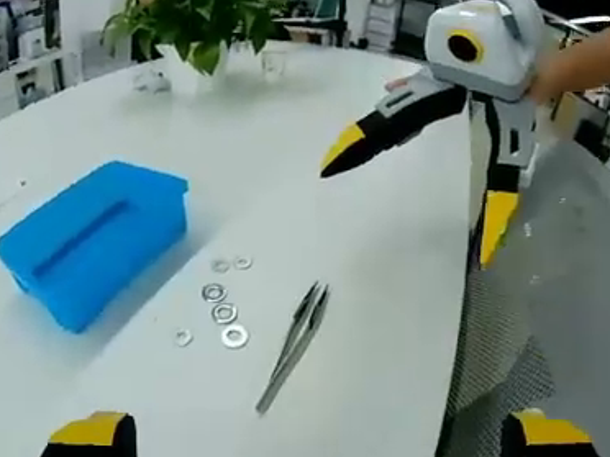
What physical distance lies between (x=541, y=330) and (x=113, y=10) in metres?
2.82

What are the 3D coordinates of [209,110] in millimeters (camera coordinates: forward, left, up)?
(636, 188, 235)

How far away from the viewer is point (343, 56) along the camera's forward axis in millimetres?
1393

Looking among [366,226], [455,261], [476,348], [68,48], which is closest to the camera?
[476,348]

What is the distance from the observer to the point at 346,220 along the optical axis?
0.36 metres

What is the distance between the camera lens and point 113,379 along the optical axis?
195mm

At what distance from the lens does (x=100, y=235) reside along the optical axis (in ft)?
1.02

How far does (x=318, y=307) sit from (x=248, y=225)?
0.404 feet

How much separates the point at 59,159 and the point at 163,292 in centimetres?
38.8

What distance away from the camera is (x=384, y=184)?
17.22 inches

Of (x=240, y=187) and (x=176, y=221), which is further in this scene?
(x=240, y=187)

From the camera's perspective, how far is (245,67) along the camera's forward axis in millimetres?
993

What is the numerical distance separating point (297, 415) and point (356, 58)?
148.1 cm

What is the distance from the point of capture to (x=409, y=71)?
1.28 m

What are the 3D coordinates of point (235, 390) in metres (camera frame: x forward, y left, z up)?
(0.202, 0.046, -0.104)

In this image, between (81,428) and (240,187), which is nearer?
(81,428)

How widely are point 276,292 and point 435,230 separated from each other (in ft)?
0.65

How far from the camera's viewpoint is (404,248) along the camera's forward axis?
1.096 feet

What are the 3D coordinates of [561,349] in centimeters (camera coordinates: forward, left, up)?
(19.7, -19.6, -8.7)

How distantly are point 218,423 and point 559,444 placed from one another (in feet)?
0.60

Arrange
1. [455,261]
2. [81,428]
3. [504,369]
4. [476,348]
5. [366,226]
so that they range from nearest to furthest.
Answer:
[81,428] < [504,369] < [476,348] < [455,261] < [366,226]

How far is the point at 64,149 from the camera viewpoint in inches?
19.20

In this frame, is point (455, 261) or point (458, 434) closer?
point (458, 434)
